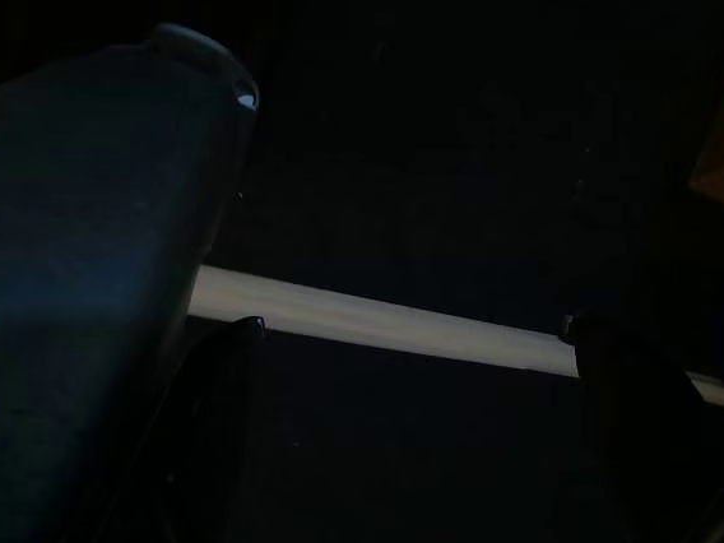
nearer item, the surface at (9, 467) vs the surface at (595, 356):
surface at (9, 467)
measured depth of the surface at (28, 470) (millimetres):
73
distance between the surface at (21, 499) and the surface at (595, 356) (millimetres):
95
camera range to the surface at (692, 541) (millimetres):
68
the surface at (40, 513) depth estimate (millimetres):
71
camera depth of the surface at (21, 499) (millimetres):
70
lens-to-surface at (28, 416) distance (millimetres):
77
